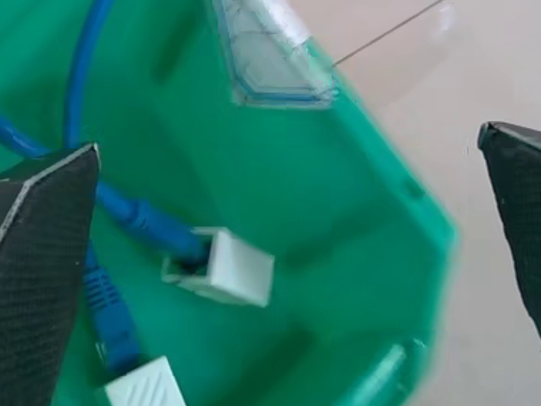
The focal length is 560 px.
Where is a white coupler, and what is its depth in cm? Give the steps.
Location: (219, 267)
Edge pixels: (210, 298), (232, 233)
Apparent size = √((232 - 210)² + (298 - 233)²) = 69 px
Actual size ≈ 2.4 cm
Depth = focal length · actual size / apparent size = 560 · 2.4 / 69 = 19.5 cm
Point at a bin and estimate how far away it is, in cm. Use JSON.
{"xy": [355, 170], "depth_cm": 16.9}
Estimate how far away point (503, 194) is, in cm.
9.4
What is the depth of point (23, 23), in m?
0.172
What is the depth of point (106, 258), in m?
0.194
